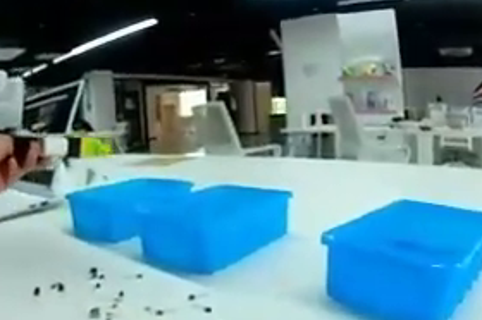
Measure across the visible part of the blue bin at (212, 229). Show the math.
Actual size ~ 18.5 cm
Edges: (142, 252), (288, 204)
Size in the image = sqrt((288 - 142)**2 + (252 - 204)**2) = 154 px
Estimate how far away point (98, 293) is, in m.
0.32
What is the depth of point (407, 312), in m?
0.22
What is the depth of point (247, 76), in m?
5.07
